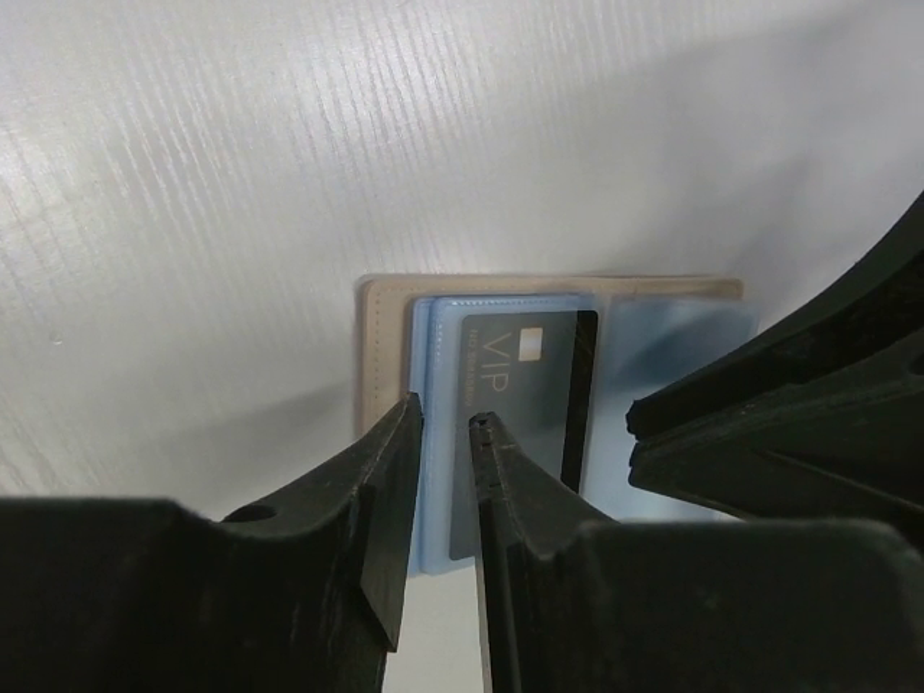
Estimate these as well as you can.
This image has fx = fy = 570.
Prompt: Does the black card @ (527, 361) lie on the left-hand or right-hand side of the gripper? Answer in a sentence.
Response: For alignment with the black card @ (527, 361), the direction of travel is right.

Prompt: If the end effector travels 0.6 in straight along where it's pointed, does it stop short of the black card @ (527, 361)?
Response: yes

